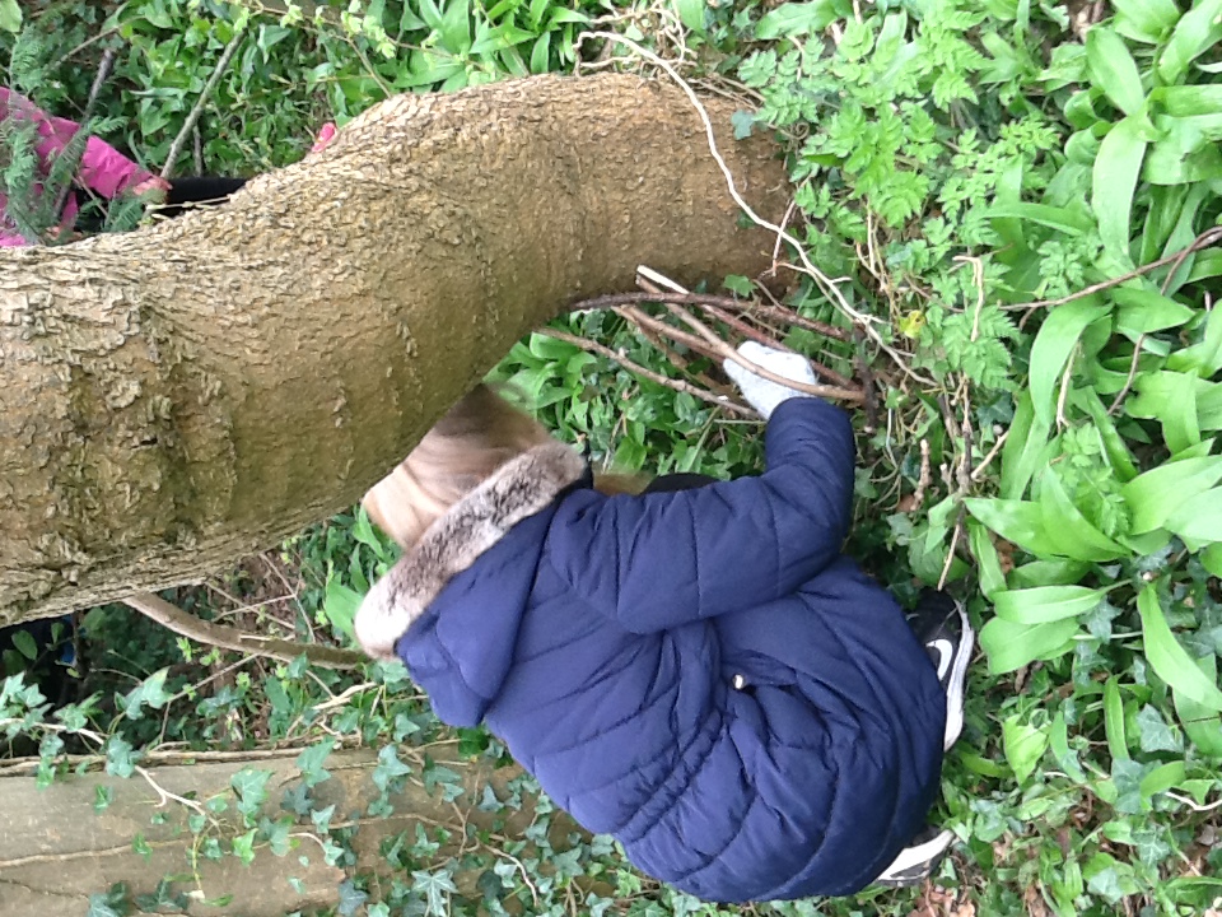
<question>How far away does the black sneaker near (x=946, y=651) sit from the point where this was shot?
1: 3.39 m 2: 1.62 m</question>
<answer>2</answer>
<question>Using depth, how far is the child near (x=677, y=650) from the black sneaker near (x=946, y=651)?
1: 0.19 m 2: 0.11 m 3: 0.33 m</question>
<answer>3</answer>
<question>Depth reading at the white knitted glove near (x=764, y=386)?
1: 0.64 m 2: 1.04 m 3: 1.68 m</question>
<answer>3</answer>
